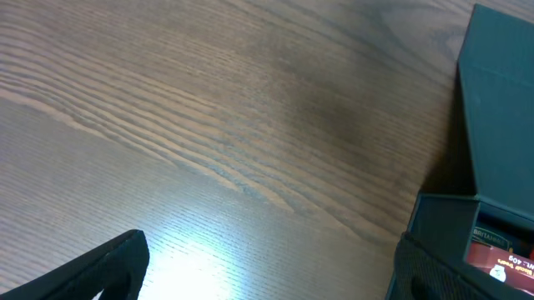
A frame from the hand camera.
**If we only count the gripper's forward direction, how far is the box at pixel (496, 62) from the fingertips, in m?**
Around 0.258 m forward.

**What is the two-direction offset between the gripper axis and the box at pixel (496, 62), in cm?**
You'd move 26.6 cm right and 2.7 cm up.

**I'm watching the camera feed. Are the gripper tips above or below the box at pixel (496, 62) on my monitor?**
The gripper tips appear below the box at pixel (496, 62) in the photo.

